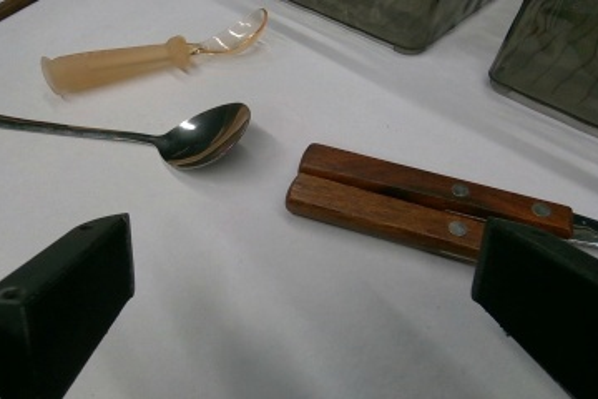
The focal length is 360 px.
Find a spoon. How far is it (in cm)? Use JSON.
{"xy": [75, 72], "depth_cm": 19.5}
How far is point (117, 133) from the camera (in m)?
0.18
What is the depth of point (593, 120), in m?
0.15
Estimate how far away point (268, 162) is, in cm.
16.1
